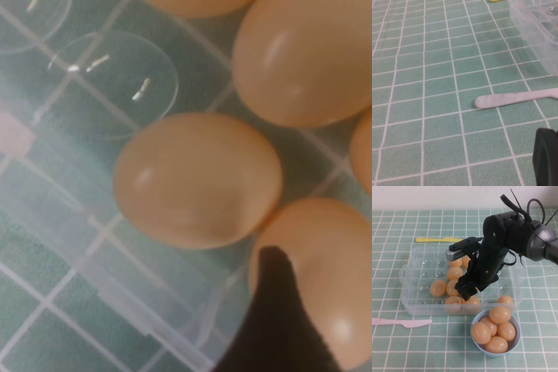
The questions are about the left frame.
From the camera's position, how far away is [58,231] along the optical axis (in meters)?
0.185

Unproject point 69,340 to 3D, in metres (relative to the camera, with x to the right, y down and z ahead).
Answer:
(-0.047, 0.063, 0.193)

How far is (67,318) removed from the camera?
0.191 meters

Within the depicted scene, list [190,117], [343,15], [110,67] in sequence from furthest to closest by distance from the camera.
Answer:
1. [110,67]
2. [190,117]
3. [343,15]

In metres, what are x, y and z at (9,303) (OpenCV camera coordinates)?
(-0.072, 0.048, 0.195)

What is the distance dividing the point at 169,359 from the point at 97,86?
10.9cm

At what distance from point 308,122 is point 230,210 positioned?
32 millimetres

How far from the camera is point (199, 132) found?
0.428 feet

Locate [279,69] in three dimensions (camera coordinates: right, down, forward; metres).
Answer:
(0.024, -0.030, 0.120)

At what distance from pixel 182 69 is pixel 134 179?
5.2 centimetres

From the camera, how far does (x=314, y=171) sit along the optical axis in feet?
0.532

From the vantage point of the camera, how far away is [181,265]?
17.8 cm

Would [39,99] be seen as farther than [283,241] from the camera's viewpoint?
Yes

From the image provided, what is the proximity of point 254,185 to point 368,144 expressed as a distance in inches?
1.30

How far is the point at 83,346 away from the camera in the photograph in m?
0.192

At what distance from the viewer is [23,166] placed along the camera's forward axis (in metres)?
0.183

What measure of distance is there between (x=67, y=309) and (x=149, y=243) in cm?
4.5

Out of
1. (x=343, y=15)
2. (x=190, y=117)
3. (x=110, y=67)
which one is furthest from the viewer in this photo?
(x=110, y=67)

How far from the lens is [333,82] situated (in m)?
0.118

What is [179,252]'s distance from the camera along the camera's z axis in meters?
0.177

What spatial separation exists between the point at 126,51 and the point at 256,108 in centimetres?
5.9

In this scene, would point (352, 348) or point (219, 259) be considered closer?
point (352, 348)

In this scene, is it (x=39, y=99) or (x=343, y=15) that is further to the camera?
(x=39, y=99)
